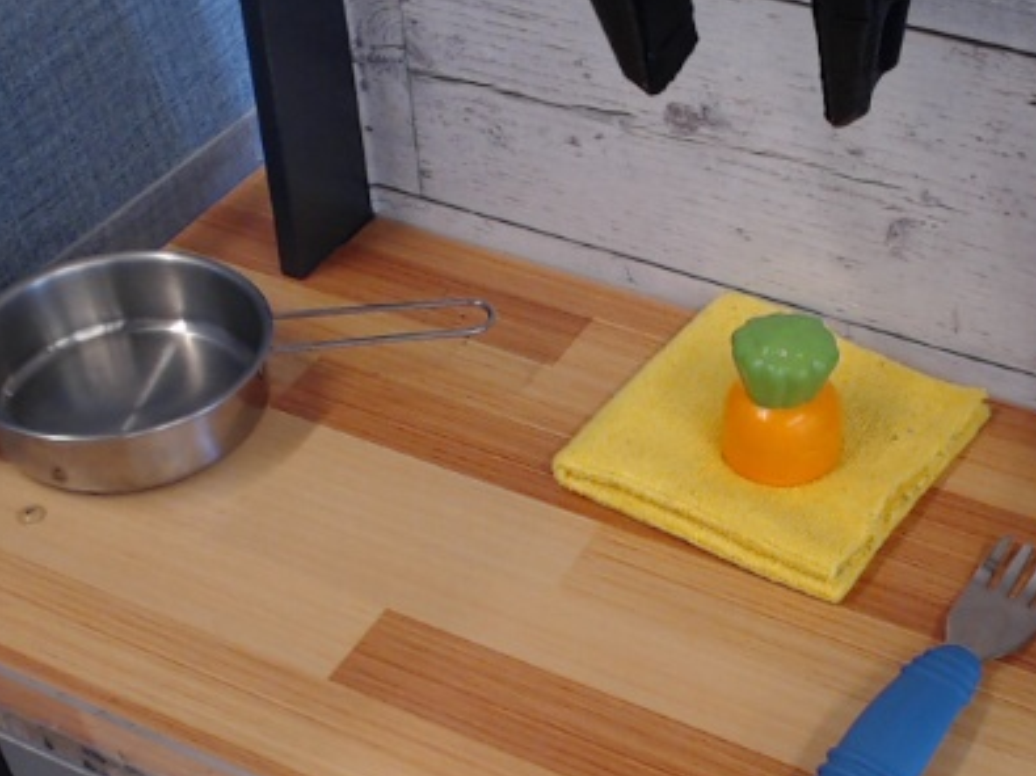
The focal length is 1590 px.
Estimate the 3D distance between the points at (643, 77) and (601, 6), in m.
0.02
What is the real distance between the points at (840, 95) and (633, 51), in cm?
5.8
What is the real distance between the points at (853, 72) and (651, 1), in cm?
6.0
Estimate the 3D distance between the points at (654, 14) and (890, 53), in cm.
6.2
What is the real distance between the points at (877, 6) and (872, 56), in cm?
1.4
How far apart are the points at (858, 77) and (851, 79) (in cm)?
0.2
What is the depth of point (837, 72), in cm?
39.1
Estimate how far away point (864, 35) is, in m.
0.38
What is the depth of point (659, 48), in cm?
42.2
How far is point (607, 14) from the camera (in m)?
0.41
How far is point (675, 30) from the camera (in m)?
0.43
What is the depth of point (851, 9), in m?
0.37
